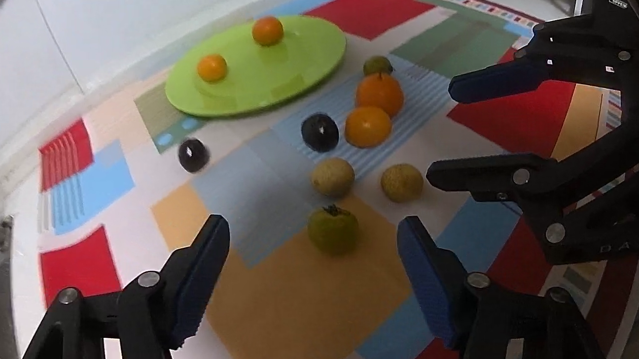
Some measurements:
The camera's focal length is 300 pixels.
- I need the width of the small round orange fruit @ (367, 126).
- ~3.5 cm
